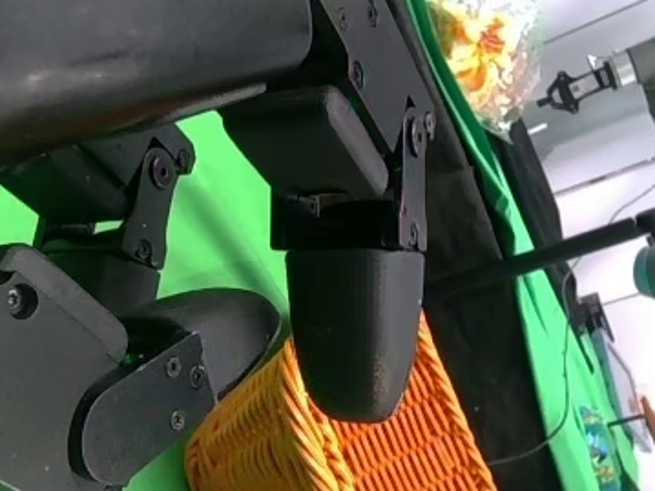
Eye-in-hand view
From this vantage point, how far off is the spot at (x=300, y=106) in cm? Reply in plain English. Answer: The camera is separated from the spot at (x=300, y=106) by 10.9cm.
Tell me which of the spot at (x=70, y=470) and the spot at (x=617, y=174) is more distant from the lens. Reply in plain English. Answer: As for the spot at (x=70, y=470) and the spot at (x=617, y=174), the farther away is the spot at (x=617, y=174).
Compute the norm of the vector from the spot at (x=546, y=442) to the spot at (x=70, y=470). [cm] Reply in plain English. Answer: The spot at (x=546, y=442) and the spot at (x=70, y=470) are 90.9cm apart.
Pick the farther one: the spot at (x=380, y=267) or the spot at (x=546, y=442). Reply in plain English. Answer: Measured from the camera, the farther of the spot at (x=380, y=267) and the spot at (x=546, y=442) is the spot at (x=546, y=442).
How much distance separates the camera from the spot at (x=592, y=276) in cm? Reply in plain English. Answer: The distance between the lens and the spot at (x=592, y=276) is 203.8cm.
From the spot at (x=300, y=106), how far is the spot at (x=380, y=267) in cm? Reply in plain English. Answer: The spot at (x=300, y=106) and the spot at (x=380, y=267) sit about 4.0cm from each other.
